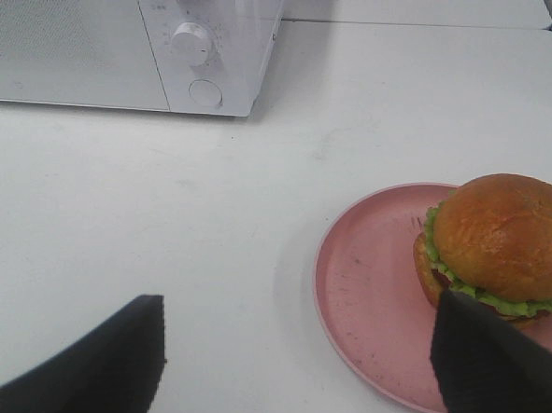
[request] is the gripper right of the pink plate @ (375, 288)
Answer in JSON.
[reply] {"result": false}
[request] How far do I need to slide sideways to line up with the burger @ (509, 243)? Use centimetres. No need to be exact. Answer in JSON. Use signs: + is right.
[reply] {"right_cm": 14}
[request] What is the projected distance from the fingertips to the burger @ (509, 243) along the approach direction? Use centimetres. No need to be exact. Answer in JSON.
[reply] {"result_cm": 18}
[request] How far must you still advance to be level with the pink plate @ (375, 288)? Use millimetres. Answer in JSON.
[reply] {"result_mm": 247}
